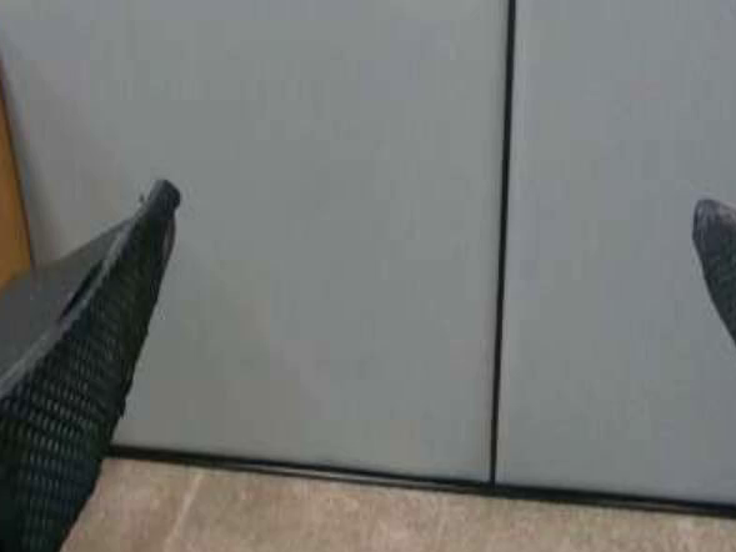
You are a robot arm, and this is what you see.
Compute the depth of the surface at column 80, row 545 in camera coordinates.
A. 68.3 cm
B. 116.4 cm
A
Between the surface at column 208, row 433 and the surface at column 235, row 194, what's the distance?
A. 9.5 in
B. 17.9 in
A
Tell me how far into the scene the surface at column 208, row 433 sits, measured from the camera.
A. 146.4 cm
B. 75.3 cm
B
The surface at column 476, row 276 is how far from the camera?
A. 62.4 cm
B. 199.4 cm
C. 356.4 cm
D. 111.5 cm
A
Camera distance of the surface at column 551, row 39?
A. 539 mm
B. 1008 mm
A
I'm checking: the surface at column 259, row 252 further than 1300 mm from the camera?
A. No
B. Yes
A
